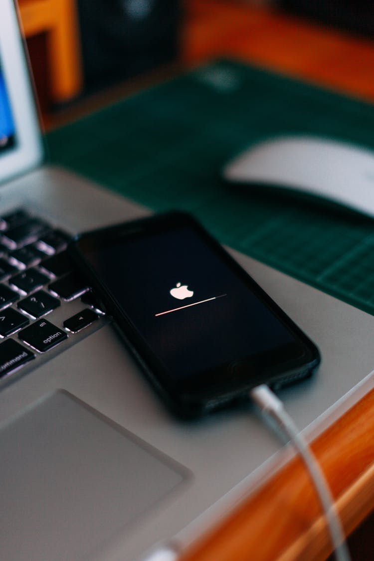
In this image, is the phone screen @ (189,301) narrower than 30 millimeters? No.
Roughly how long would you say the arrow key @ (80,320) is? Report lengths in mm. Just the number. 16
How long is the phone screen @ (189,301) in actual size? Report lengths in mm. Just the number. 102
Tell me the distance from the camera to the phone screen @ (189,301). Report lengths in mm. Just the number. 391
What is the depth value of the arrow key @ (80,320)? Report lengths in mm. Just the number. 398
